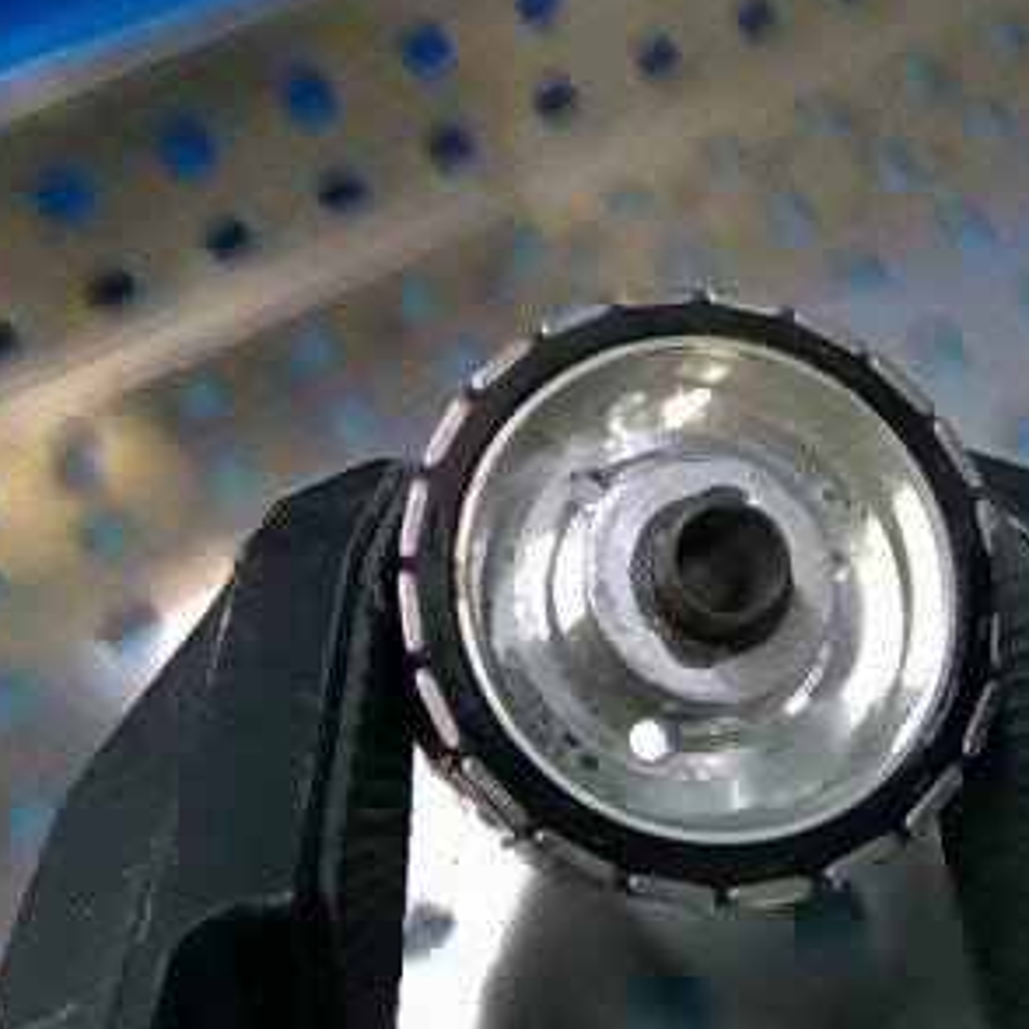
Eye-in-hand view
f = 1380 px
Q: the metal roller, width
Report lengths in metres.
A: 0.035 m.
